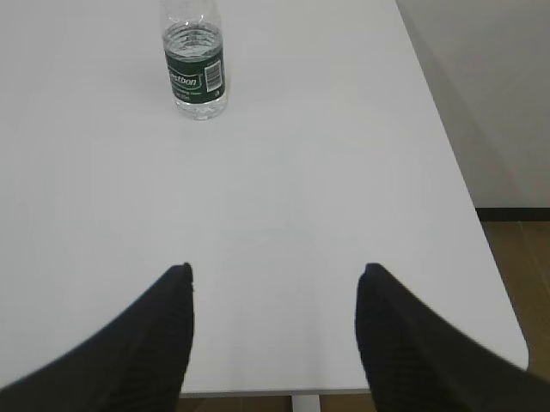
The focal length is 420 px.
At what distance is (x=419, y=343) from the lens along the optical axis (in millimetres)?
78

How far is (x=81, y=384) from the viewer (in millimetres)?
65

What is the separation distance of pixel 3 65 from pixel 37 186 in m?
0.201

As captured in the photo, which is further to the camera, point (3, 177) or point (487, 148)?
point (487, 148)

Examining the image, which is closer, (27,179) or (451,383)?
(451,383)

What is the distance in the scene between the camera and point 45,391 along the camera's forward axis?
6.3 centimetres

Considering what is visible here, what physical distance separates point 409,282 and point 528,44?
2.118 feet

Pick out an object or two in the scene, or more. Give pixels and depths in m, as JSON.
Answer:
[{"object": "bottle", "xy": [195, 63], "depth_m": 0.395}]

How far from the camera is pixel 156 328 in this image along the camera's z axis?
0.086m

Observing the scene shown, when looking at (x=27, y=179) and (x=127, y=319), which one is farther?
(x=27, y=179)

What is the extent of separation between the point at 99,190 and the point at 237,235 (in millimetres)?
138

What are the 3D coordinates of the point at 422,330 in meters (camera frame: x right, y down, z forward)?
(0.028, 0.027, 0.082)

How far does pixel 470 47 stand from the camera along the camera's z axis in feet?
2.548

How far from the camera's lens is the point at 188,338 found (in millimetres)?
111

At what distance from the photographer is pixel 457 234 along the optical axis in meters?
0.379

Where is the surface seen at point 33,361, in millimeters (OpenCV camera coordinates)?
(-172, 122, 300)

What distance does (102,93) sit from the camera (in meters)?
0.477

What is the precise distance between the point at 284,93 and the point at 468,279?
277mm
